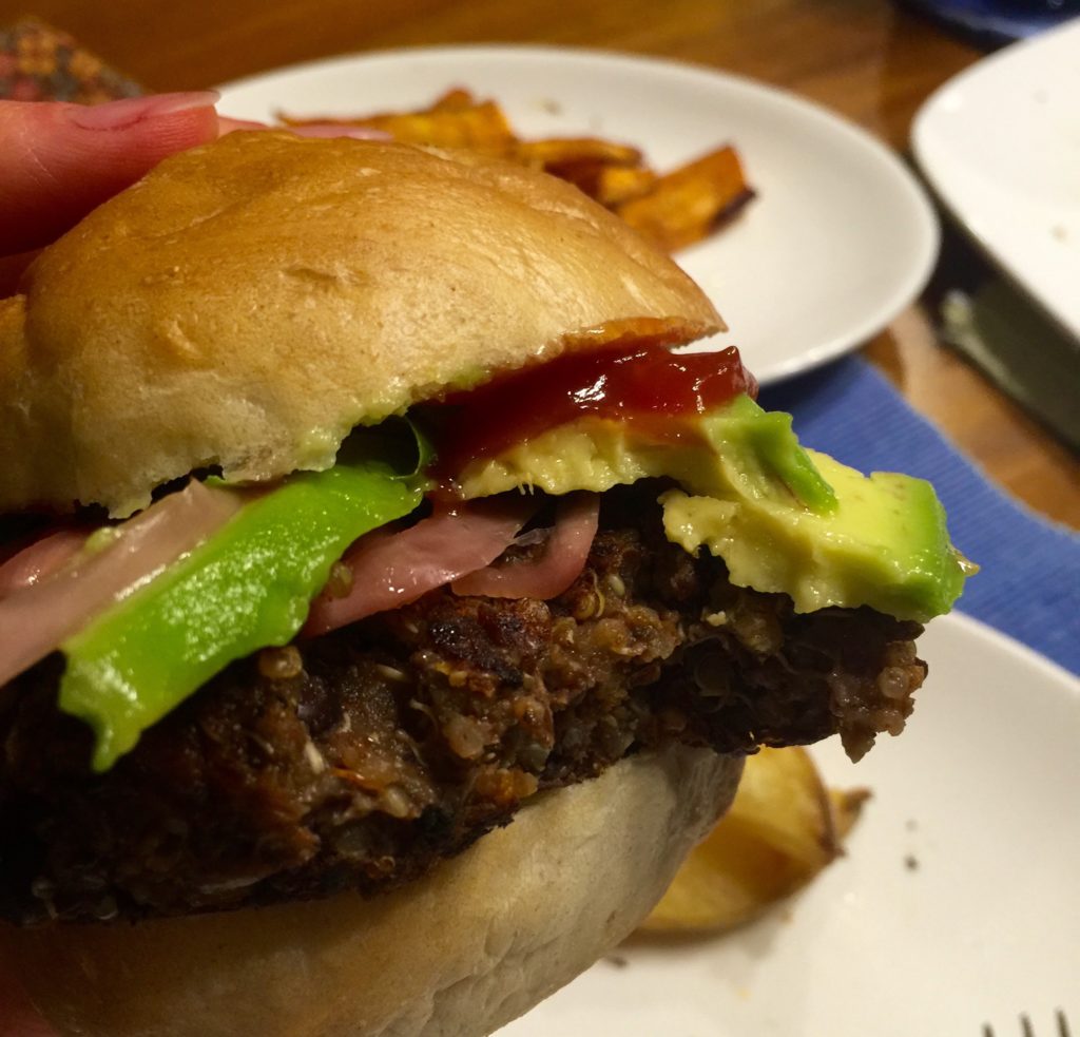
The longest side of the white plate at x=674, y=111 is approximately 23 centimetres.
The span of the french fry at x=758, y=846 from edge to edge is 2 centimetres.
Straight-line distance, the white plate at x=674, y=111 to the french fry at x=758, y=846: 32 centimetres.
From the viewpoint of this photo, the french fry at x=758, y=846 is 37 centimetres away.
